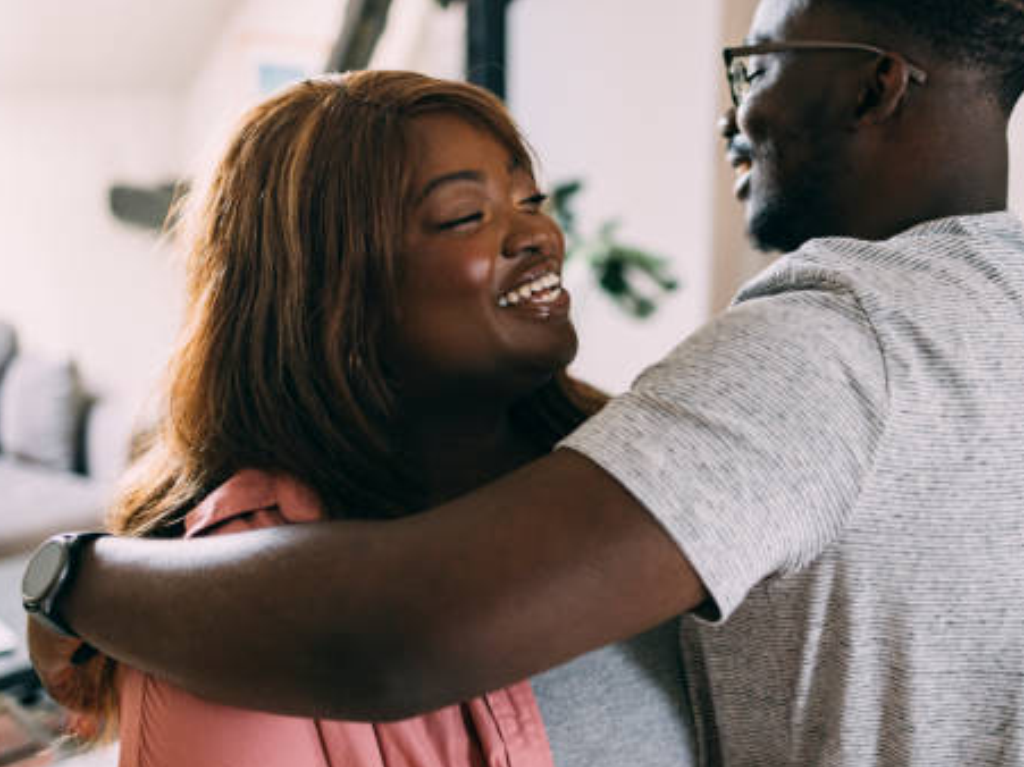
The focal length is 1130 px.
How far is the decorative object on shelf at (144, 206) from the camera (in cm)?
400.0
